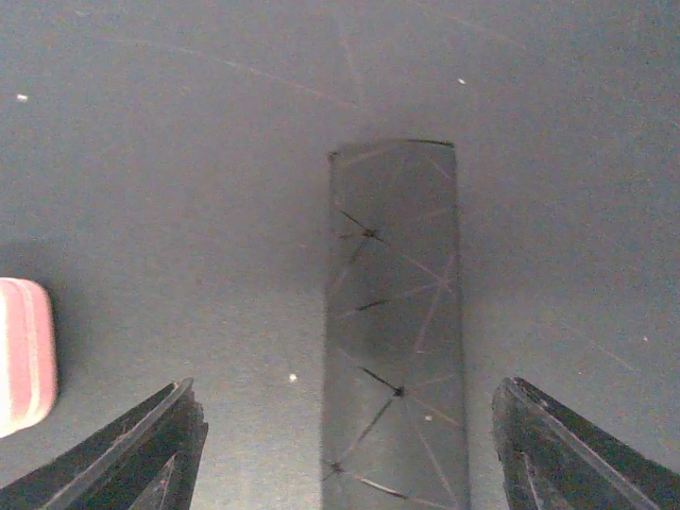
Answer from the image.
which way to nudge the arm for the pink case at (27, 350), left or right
Left
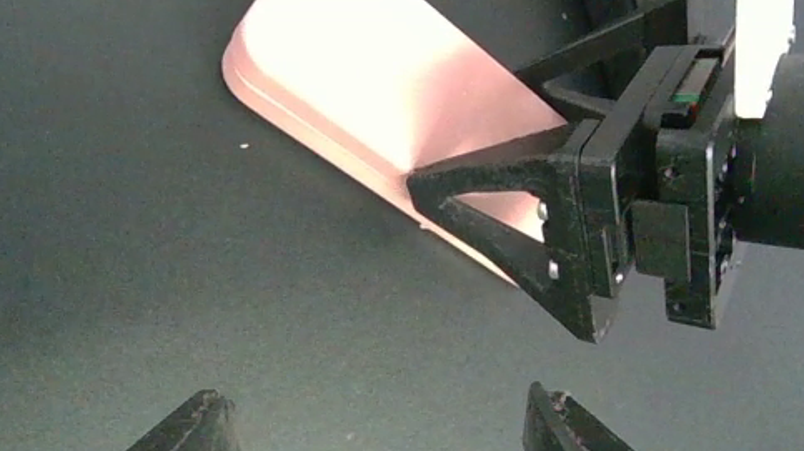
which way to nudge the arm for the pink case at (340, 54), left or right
Left
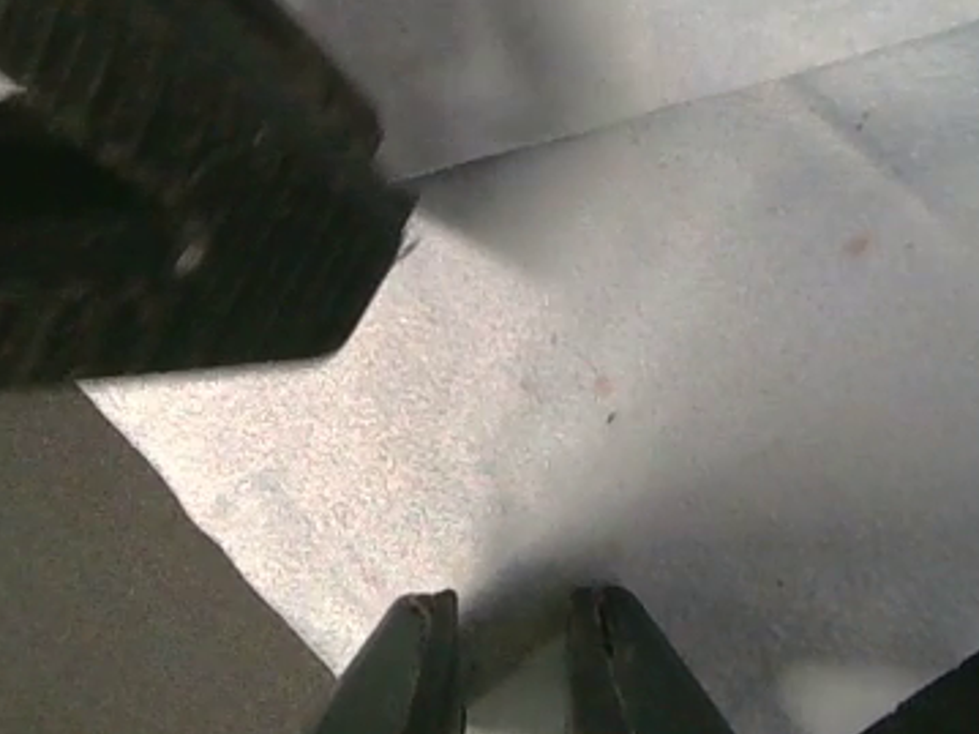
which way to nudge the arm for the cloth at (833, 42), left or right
Right
